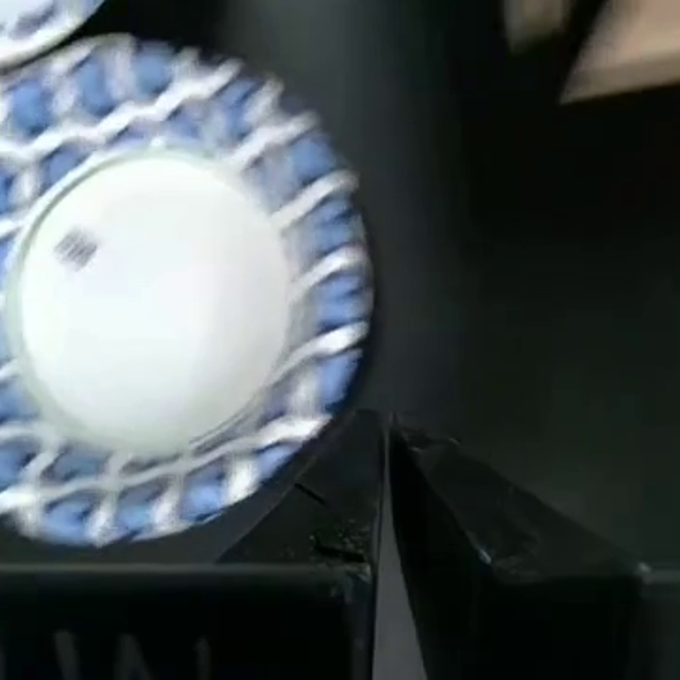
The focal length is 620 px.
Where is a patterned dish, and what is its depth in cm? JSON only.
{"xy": [127, 289], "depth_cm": 26.9}
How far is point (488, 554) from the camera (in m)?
0.060
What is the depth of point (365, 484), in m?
0.075
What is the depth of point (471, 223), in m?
0.253
